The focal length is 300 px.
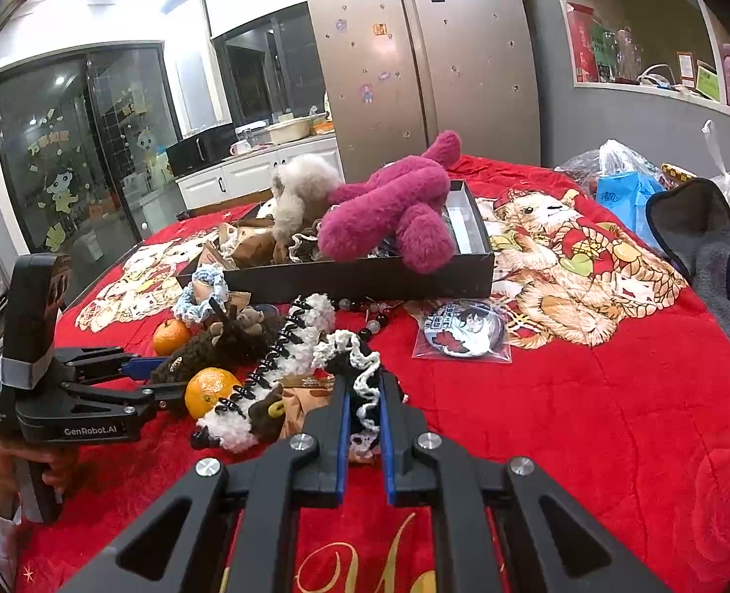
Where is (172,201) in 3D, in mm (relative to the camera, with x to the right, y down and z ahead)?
(-1520, -762, 1962)

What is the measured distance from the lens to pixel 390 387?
0.345ft

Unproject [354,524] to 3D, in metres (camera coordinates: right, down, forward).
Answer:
(-0.005, 0.106, 0.112)

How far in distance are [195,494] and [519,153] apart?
1.417 metres

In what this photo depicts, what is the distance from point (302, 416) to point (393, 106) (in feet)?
4.183

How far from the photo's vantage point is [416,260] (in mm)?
193

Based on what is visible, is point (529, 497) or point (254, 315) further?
point (254, 315)

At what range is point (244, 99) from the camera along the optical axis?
189.1 centimetres

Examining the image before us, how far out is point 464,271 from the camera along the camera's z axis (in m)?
0.219

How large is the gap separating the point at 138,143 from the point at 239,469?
95.93 inches

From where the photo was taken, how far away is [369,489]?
12.6cm

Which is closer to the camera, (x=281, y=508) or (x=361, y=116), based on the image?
(x=281, y=508)

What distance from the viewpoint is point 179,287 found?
35.3cm

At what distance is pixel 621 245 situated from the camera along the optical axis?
0.222m

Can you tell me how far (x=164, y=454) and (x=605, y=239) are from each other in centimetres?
42.5

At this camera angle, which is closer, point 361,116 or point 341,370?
point 341,370

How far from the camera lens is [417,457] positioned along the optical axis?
74 millimetres

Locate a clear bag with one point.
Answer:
[461,334]
